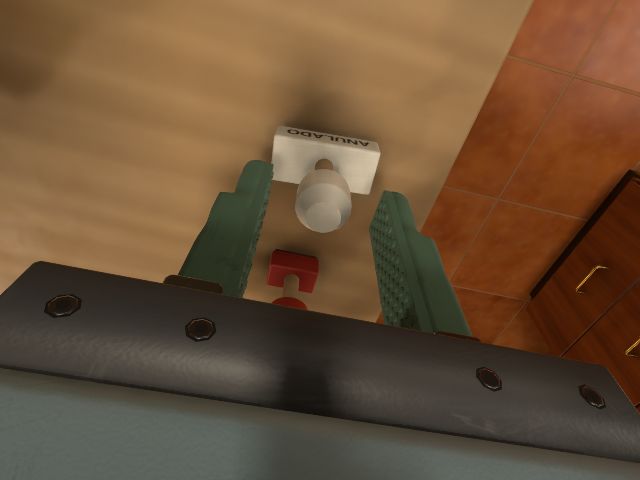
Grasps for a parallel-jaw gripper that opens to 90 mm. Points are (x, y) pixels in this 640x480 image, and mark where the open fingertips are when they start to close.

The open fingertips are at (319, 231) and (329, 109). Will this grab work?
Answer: Yes

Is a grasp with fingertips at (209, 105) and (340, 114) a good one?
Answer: No

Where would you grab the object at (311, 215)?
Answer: [[275, 174], [372, 179]]

